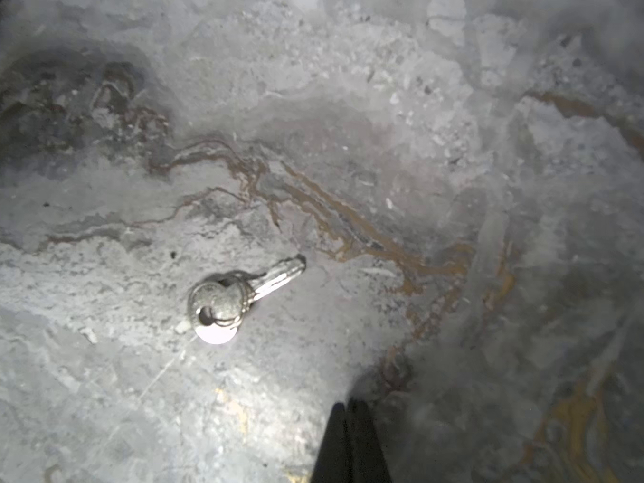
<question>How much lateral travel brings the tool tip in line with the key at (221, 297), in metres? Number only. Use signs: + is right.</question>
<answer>-0.043</answer>
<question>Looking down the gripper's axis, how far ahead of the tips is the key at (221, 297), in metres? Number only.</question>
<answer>0.029</answer>
